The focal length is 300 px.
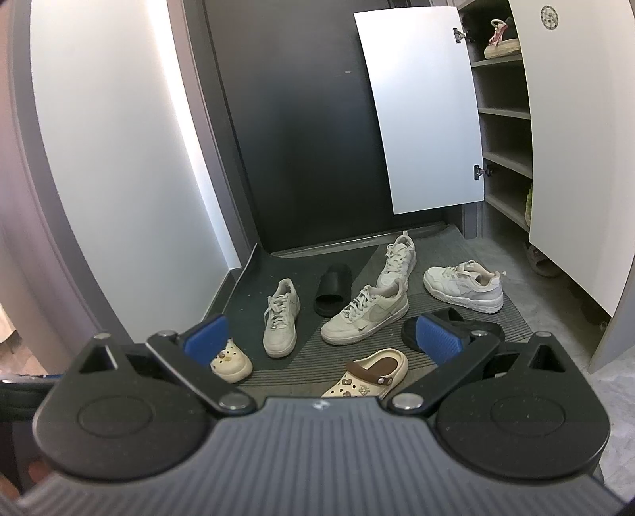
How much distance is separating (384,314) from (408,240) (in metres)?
0.343

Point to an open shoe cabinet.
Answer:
(504, 115)

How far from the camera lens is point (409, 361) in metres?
0.700

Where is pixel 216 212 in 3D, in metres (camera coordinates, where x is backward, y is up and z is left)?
(-1.133, 0.140, 0.425)

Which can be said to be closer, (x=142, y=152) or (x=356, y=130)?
(x=142, y=152)

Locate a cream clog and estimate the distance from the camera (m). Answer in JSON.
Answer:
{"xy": [369, 377], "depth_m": 0.595}

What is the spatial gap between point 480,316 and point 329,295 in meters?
0.498

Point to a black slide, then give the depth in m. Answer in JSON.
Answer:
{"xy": [333, 289], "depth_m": 0.971}

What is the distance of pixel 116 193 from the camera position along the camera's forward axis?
0.620 m

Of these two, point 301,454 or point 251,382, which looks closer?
point 301,454

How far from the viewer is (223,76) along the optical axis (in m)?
1.070

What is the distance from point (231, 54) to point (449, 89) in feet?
2.937

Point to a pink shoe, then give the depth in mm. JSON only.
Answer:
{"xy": [501, 40], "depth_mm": 567}

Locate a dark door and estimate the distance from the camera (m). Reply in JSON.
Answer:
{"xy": [302, 131], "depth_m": 1.179}

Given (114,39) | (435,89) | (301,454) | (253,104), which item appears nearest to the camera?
(301,454)

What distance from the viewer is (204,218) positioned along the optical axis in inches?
43.43

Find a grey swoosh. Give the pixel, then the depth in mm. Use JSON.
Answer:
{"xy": [365, 314], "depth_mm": 806}

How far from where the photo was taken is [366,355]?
75.6 cm

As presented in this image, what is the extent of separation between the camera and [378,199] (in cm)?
130.1

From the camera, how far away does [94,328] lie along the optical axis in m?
0.484

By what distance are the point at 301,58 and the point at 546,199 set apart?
3.397 ft

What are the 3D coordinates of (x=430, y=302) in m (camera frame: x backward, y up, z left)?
(-0.874, -0.172, -0.340)

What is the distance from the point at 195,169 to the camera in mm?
1053
